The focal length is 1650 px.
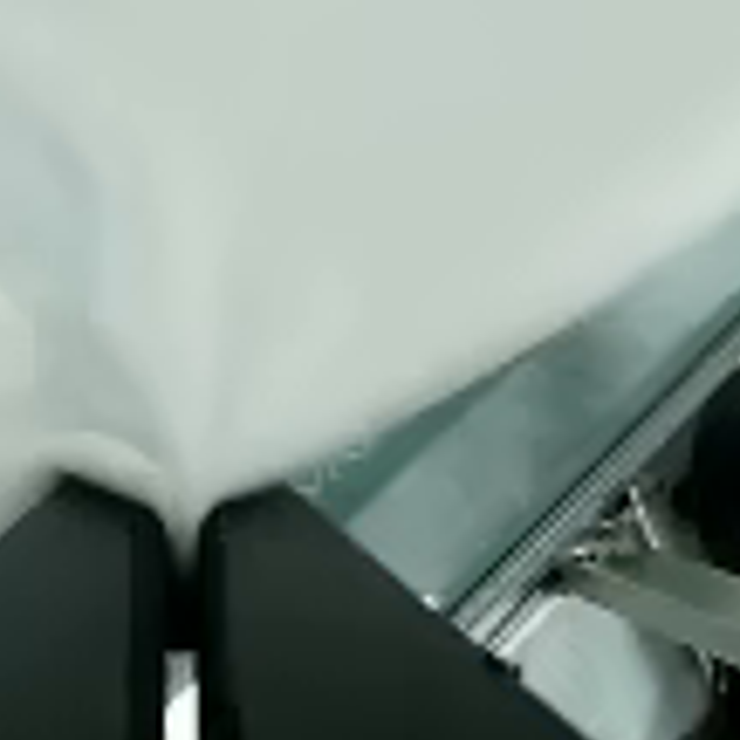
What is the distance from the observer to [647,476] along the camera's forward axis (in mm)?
681

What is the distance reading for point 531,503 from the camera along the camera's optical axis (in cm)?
64.4

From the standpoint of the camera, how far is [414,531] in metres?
0.602

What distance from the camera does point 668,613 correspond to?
63.4 cm

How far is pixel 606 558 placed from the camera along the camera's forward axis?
0.659 metres

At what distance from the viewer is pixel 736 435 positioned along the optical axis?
682mm

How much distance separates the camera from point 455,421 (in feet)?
2.040

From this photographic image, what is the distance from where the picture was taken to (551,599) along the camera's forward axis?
643 mm

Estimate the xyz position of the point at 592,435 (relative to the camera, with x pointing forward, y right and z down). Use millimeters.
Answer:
(672, 88, 25)

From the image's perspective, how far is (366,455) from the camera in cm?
59.0
